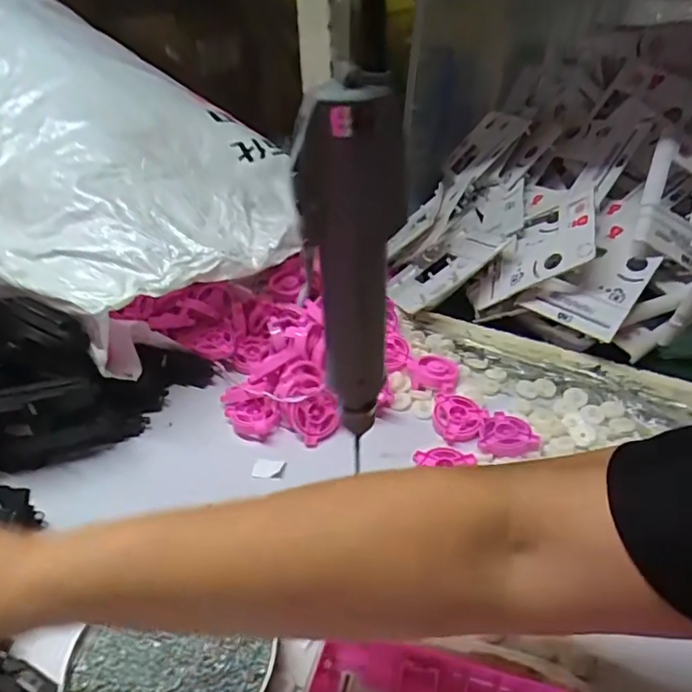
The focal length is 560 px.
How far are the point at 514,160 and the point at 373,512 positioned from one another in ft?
1.967

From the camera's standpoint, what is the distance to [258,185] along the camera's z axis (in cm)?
70.8

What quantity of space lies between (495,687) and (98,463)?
395 mm

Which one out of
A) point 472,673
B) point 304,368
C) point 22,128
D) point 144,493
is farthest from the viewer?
point 22,128

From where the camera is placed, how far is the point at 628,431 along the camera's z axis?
1.741 feet

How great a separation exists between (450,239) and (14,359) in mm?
520

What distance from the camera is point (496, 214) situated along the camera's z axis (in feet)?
2.358

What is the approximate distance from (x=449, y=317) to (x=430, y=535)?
1.452 feet

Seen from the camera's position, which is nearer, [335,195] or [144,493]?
[335,195]

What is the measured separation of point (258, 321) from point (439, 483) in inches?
16.89

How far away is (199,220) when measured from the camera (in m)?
0.633

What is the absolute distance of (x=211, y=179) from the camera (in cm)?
68.9

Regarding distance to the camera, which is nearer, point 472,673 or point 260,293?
point 472,673

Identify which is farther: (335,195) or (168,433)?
(168,433)

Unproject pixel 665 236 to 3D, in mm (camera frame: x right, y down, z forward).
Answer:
(339, -116, 596)

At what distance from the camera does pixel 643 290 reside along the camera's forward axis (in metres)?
0.584

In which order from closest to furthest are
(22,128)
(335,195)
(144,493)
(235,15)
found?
(335,195), (144,493), (22,128), (235,15)

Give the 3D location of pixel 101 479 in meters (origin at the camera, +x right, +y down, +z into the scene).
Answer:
(-0.229, 0.125, 0.525)

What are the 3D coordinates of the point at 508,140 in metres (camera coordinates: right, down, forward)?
(0.216, -0.273, 0.745)

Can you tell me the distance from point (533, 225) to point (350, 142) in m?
0.504

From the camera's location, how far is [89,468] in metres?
0.535

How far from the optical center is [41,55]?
27.09 inches

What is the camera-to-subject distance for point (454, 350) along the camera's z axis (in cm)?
64.4
